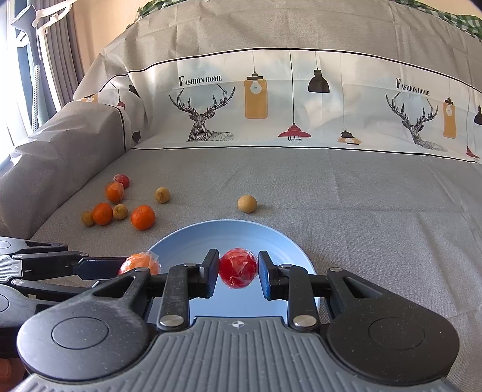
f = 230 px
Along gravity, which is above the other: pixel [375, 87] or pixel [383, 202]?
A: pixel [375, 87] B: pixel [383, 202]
A
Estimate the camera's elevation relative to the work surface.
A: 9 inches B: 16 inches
A
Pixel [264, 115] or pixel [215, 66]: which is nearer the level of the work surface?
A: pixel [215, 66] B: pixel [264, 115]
B
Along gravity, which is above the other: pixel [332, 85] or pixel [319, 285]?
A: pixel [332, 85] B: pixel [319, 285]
B
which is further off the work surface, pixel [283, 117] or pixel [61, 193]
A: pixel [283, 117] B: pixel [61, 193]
B
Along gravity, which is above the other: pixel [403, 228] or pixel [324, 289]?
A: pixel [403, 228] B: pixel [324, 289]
B
